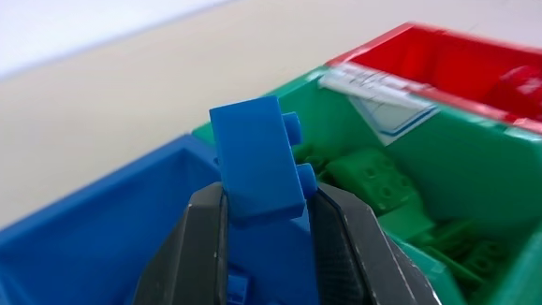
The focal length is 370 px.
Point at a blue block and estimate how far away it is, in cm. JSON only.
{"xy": [265, 184], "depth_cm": 9.4}
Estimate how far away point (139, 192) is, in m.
0.180
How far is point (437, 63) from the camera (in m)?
0.324
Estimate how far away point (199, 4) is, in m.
0.616
